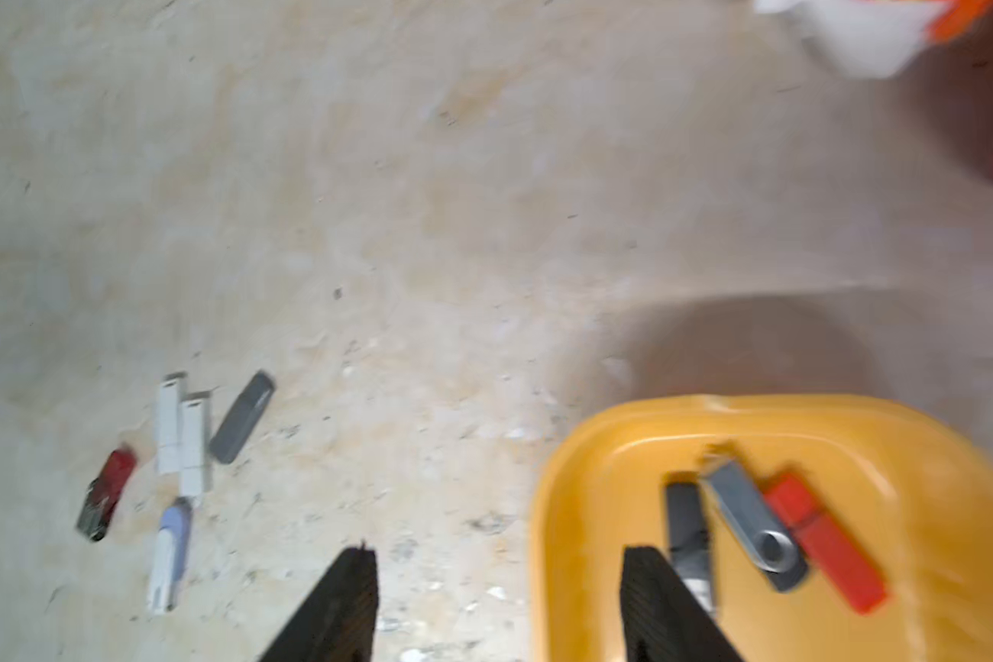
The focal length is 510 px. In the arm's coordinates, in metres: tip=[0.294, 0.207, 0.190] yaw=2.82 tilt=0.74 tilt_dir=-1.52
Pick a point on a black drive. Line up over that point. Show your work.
Black drive: pixel (687, 525)
Going straight down, the gripper lands at: (588, 471)
Gap right in the picture ≈ 0.043 m
Gap up in the picture ≈ -0.022 m
Picture right, in the arm's axes = (cos(yaw), sin(yaw)) = (cos(2.82), sin(2.82)) = (-0.949, 0.316)
Picture up, in the arm's axes = (-sin(yaw), cos(yaw)) = (-0.316, -0.949)
Move = gap right × picture right + gap up × picture up = 0.043 × (-0.949, 0.316) + (-0.022) × (-0.316, -0.949) = (-0.034, 0.034) m
New position = tip + move = (0.294, 0.207) + (-0.034, 0.034) = (0.260, 0.241) m
Distance to move = √((-0.034)² + 0.034²) = 0.048 m
Lined up to begin with (within 0.02 m)? 0.048 ≥ 0.02, so no
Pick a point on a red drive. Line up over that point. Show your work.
Red drive: pixel (824, 543)
Going straight down, the gripper lands at: (588, 471)
Gap right in the picture ≈ 0.098 m
Gap up in the picture ≈ -0.024 m
Picture right, in the arm's axes = (cos(yaw), sin(yaw)) = (cos(2.82), sin(2.82)) = (-0.949, 0.316)
Picture up, in the arm's axes = (-sin(yaw), cos(yaw)) = (-0.316, -0.949)
Move = gap right × picture right + gap up × picture up = 0.098 × (-0.949, 0.316) + (-0.024) × (-0.316, -0.949) = (-0.085, 0.054) m
New position = tip + move = (0.294, 0.207) + (-0.085, 0.054) = (0.209, 0.261) m
Distance to move = √((-0.085)² + 0.054²) = 0.101 m
Lined up to begin with (within 0.02 m)? 0.101 ≥ 0.02, so no
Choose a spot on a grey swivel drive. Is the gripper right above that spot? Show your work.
Grey swivel drive: pixel (754, 521)
Going straight down, the gripper lands at: (588, 471)
Gap right in the picture ≈ 0.070 m
Gap up in the picture ≈ -0.017 m
Picture right, in the arm's axes = (cos(yaw), sin(yaw)) = (cos(2.82), sin(2.82)) = (-0.949, 0.316)
Picture up, in the arm's axes = (-sin(yaw), cos(yaw)) = (-0.316, -0.949)
Move = gap right × picture right + gap up × picture up = 0.070 × (-0.949, 0.316) + (-0.017) × (-0.316, -0.949) = (-0.061, 0.038) m
New position = tip + move = (0.294, 0.207) + (-0.061, 0.038) = (0.233, 0.245) m
Distance to move = √((-0.061)² + 0.038²) = 0.072 m
Lined up (within 0.02 m)? 0.072 ≥ 0.02, so no
